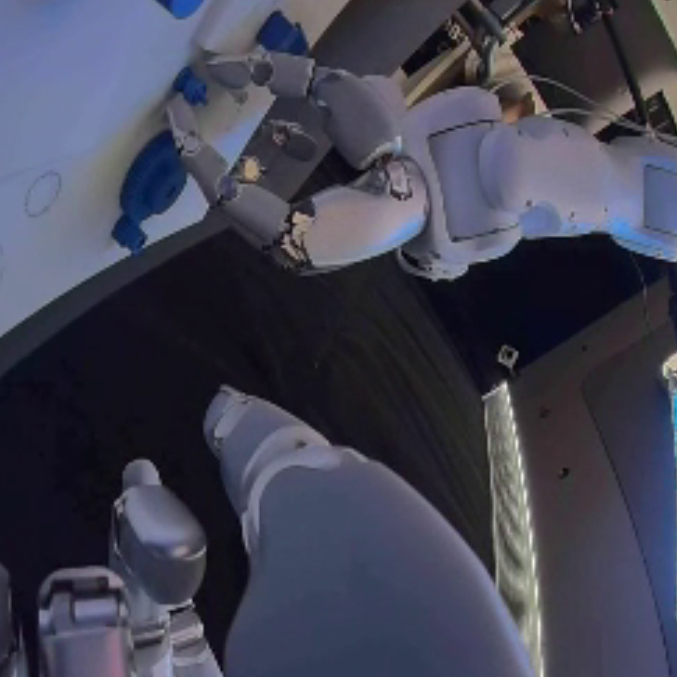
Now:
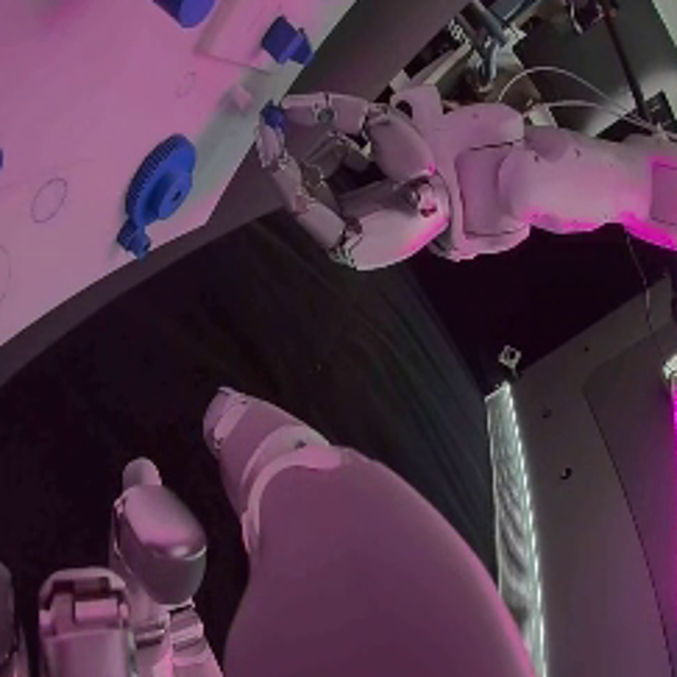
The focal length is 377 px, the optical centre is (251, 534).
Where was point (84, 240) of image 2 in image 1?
[78, 235]
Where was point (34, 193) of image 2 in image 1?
[28, 187]
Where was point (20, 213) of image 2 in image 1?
[14, 206]
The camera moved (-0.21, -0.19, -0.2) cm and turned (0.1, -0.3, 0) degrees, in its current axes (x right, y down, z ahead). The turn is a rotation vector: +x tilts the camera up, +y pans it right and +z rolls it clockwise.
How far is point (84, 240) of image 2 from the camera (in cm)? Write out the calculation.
Same point in image 1: (78, 235)
Lens distortion: too large to triangulate
Depth ≈ 21.7 cm
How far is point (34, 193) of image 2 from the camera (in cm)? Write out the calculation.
Same point in image 1: (28, 187)
Lens distortion: too large to triangulate
Depth ≈ 14.7 cm
